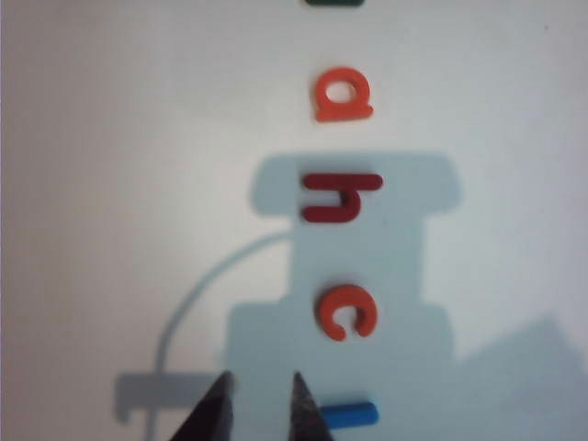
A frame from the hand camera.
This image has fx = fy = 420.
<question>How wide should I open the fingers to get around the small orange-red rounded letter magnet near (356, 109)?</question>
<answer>Something like 2.3 centimetres.</answer>
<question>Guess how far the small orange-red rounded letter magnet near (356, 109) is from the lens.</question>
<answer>Its depth is about 17.2 centimetres.</answer>
